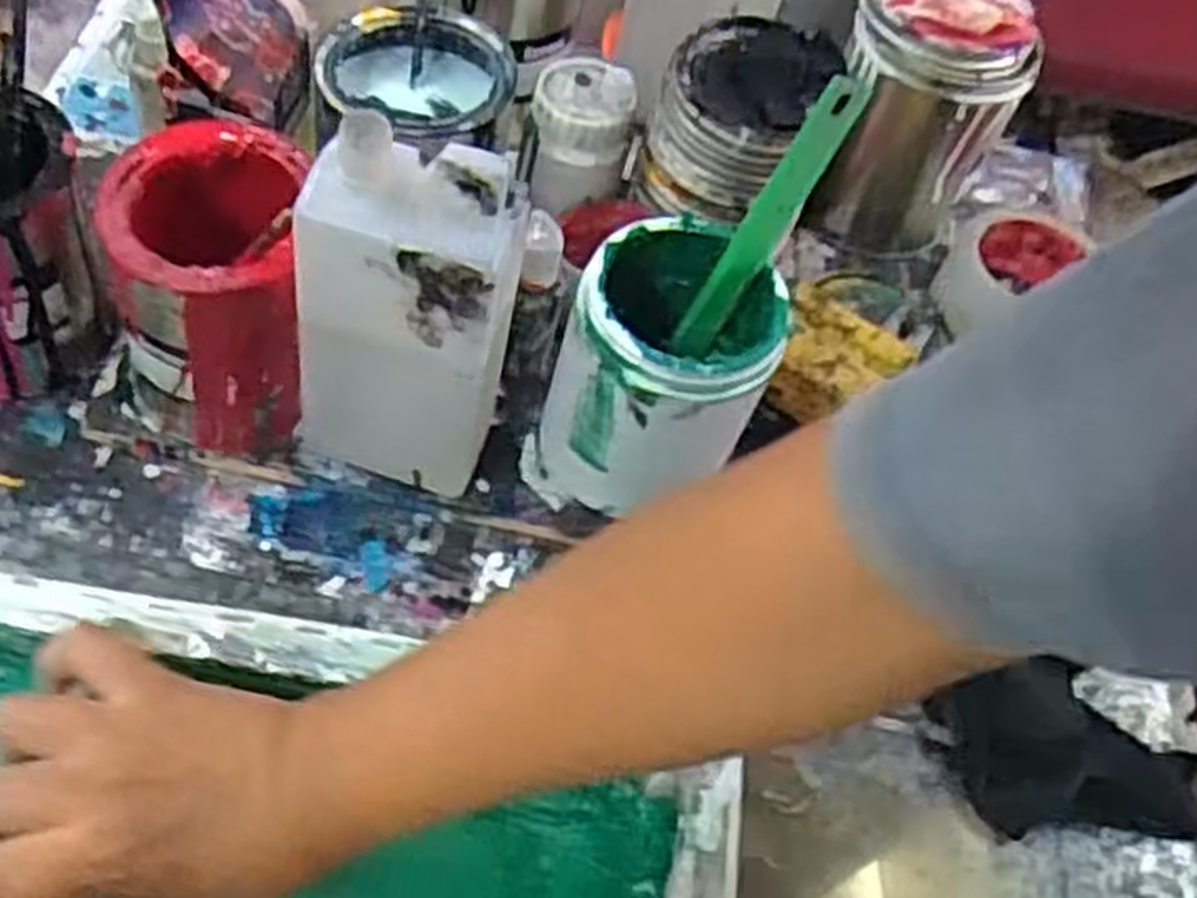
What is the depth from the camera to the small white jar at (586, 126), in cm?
71.8
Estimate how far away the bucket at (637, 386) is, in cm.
61.0
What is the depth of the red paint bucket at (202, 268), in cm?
61.3
